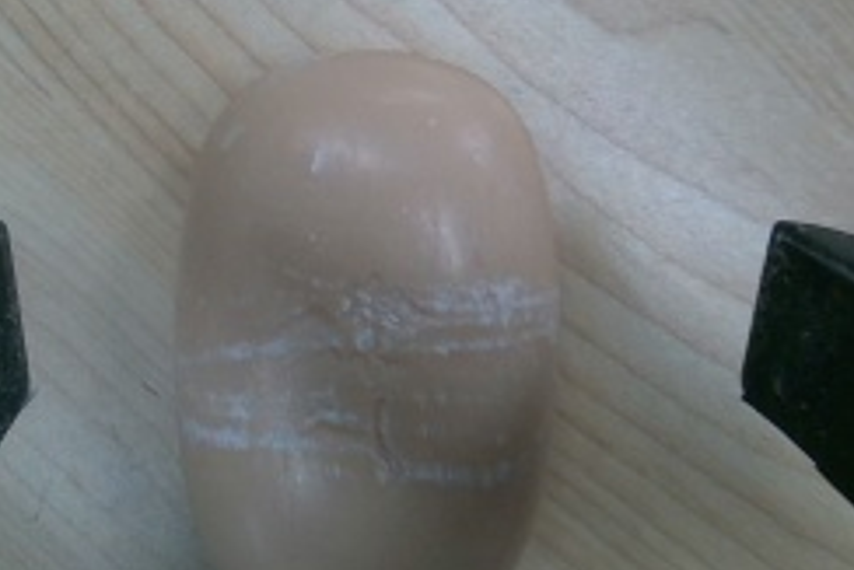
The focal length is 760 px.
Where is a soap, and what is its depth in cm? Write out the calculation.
Location: (372, 271)
Endpoints: (176, 347), (551, 347)
Size in pixels = 551 - 176 = 375 px
Real size ≈ 4.7 cm
Depth = focal length * real size / size in pixels = 760 * 4.7 / 375 = 9.5 cm
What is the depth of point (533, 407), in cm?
9.5
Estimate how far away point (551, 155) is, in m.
0.128
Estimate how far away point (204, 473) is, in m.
0.096
